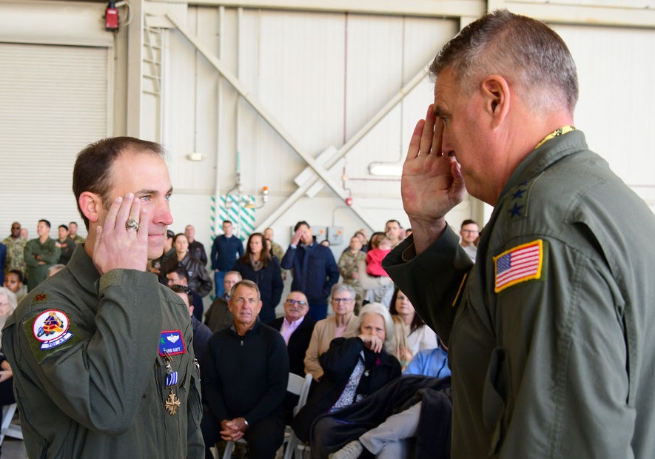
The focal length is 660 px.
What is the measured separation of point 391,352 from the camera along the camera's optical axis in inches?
189

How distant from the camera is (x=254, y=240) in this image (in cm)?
880

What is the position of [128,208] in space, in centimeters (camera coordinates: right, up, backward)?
(-48, 5, -159)

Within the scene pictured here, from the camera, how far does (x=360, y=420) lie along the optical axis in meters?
4.26

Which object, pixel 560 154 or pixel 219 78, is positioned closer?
pixel 560 154

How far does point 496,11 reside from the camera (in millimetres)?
1253

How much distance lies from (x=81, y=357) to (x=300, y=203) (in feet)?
32.8

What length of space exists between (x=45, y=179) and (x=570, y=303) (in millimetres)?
11660

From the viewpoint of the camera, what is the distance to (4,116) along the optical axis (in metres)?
11.3

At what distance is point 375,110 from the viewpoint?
11.6 metres

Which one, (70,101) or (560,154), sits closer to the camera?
(560,154)

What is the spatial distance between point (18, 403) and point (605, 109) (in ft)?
39.0

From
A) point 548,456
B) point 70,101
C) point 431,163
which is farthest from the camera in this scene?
point 70,101

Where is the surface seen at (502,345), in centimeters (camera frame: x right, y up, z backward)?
(27, -18, -102)

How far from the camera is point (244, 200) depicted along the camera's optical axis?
11.4 m

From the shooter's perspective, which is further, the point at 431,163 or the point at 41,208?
the point at 41,208

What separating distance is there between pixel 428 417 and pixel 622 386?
3.14 m

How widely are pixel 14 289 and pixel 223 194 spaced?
398 centimetres

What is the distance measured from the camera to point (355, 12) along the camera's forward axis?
11406mm

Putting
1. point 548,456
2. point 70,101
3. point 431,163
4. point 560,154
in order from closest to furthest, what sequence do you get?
point 548,456
point 560,154
point 431,163
point 70,101

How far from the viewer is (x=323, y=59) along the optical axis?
37.6 feet

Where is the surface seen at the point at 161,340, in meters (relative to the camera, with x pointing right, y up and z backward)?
(-0.47, -0.31, -1.86)

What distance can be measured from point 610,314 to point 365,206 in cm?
1055
